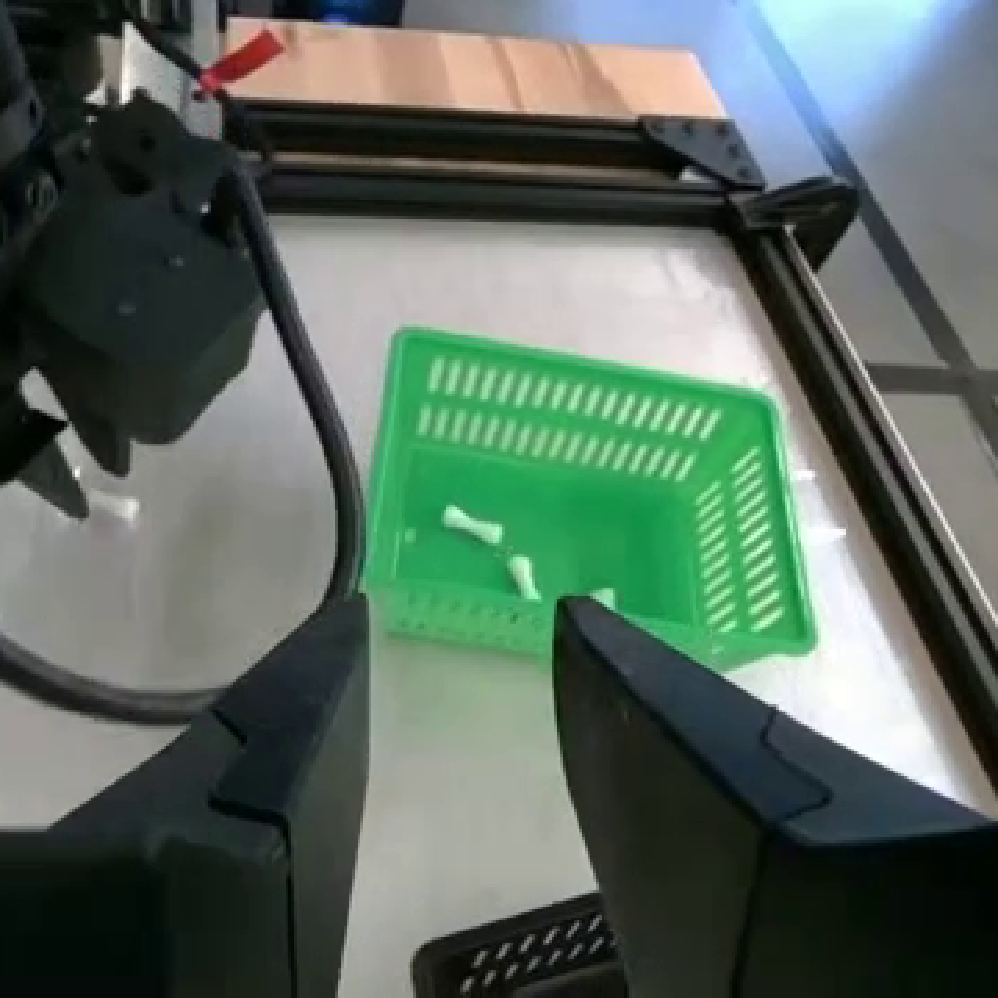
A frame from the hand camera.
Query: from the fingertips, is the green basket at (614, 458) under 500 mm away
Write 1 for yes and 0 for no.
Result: 1
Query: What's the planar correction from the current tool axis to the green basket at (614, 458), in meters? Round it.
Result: It's 0.08 m to the right and 0.06 m down in the gripper's frame.
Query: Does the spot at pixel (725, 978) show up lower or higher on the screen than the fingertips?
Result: The spot at pixel (725, 978) is lower in the frame.
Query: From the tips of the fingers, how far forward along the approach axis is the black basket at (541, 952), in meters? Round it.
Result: The black basket at (541, 952): 0.09 m.
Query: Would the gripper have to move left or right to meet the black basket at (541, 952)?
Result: The answer is right.
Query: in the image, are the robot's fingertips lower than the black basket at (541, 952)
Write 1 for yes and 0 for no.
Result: 0.
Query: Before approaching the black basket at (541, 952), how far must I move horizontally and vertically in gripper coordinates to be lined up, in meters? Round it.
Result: In the gripper frame, pointing the fingers straight at the black basket at (541, 952) calls for a shift of 0.03 m to the right and 0.15 m down.
